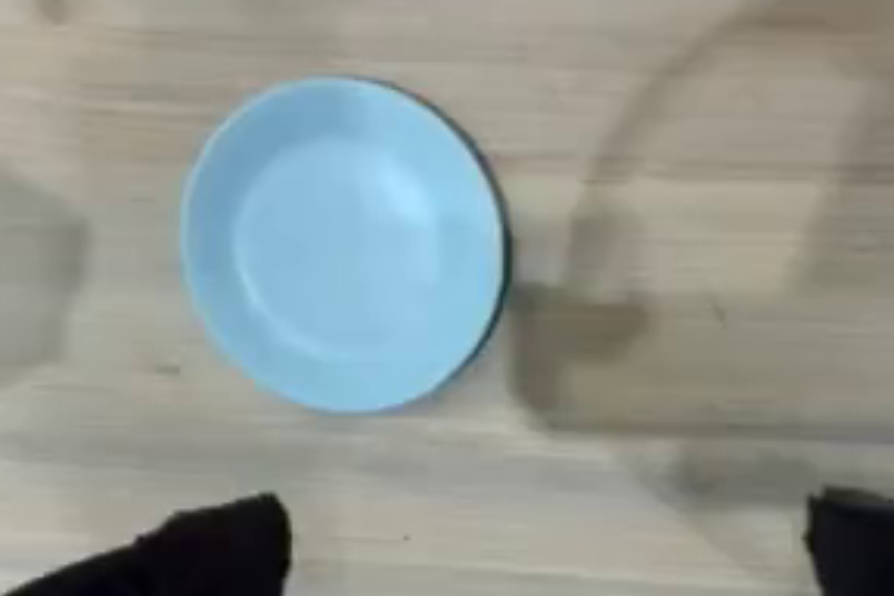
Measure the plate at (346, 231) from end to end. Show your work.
Real size ≈ 11.3 cm
Endpoints: (343, 79), (343, 411)
Size in the image = 411 − 79 = 332 px
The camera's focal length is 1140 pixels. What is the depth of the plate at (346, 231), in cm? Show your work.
Distance from the camera = focal length × real size / size in the image = 1140 × 11.3 / 332 = 38.8 cm
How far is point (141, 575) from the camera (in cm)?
16.2
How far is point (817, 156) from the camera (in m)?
0.369
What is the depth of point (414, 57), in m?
0.378
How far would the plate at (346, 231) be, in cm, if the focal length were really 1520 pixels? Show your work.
Distance from the camera = focal length × real size / size in the image = 1520 × 11.3 / 332 = 51.7 cm
